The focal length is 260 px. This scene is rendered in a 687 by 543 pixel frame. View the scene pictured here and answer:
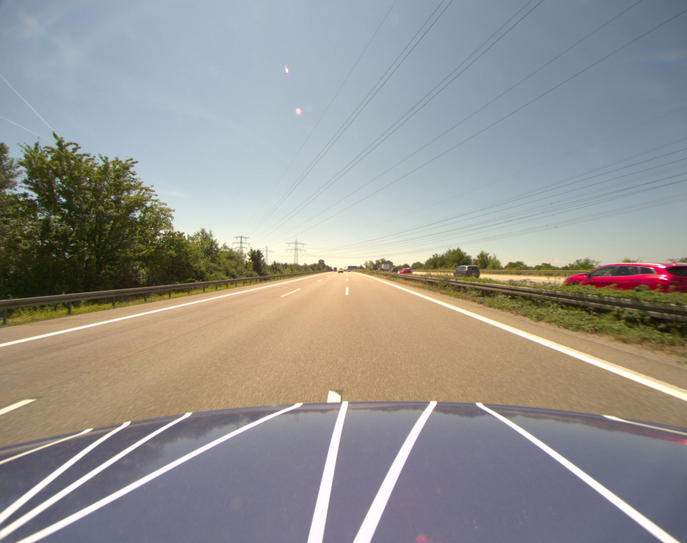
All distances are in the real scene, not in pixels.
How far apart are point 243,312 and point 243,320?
5.97 feet

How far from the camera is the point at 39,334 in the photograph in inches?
298

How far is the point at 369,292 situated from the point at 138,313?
38.1 ft

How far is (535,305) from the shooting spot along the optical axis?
883 cm

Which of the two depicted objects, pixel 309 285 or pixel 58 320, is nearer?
pixel 58 320

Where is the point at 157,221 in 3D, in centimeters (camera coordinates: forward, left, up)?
(2199, 1562, 422)

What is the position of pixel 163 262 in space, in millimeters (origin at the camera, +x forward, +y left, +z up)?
(21994, 15109, 755)

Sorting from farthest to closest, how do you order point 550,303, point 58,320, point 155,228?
point 155,228, point 58,320, point 550,303

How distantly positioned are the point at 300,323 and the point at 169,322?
4.71 m

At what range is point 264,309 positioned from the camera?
36.5 feet

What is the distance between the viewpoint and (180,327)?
803 centimetres

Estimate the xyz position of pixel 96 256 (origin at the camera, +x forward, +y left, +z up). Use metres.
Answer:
(15.84, 14.88, 0.93)

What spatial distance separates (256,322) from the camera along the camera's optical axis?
843 cm

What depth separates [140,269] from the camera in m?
19.6

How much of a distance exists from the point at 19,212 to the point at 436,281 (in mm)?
24471

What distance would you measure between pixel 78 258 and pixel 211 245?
1671cm

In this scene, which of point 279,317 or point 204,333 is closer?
point 204,333

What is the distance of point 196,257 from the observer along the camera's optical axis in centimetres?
2757

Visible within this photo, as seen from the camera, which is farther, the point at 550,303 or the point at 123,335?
the point at 550,303

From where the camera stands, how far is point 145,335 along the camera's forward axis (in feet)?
23.5

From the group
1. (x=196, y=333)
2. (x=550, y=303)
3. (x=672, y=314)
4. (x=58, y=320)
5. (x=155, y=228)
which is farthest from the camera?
(x=155, y=228)

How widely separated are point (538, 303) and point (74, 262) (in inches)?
873

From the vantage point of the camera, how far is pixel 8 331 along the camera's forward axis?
8219 mm
